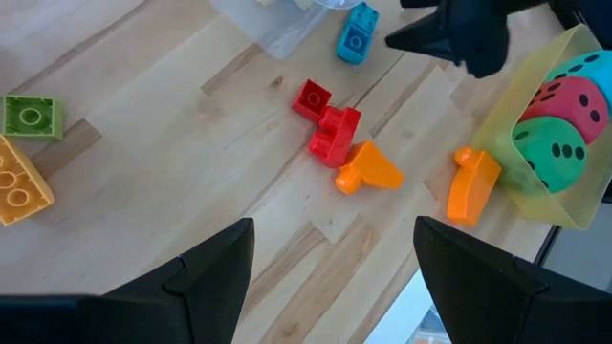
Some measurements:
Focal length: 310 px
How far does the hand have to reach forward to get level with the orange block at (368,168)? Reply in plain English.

Depth-wise, along the approach, the orange block at (368,168) lies in front of the fingers by 22 cm.

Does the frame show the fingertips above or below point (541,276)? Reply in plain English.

The fingertips appear above point (541,276) in the frame.

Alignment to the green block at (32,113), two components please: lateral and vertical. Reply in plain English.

You point straight at the green block at (32,113) after moving 23 cm left and 2 cm up.

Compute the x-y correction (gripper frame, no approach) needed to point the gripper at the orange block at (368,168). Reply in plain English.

The alignment correction needed for the orange block at (368,168) in the end effector's frame is 5 cm right and 5 cm down.

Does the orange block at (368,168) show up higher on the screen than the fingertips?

Yes.

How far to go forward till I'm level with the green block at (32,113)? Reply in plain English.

The axial distance from the jaws to the green block at (32,113) is 15 cm.

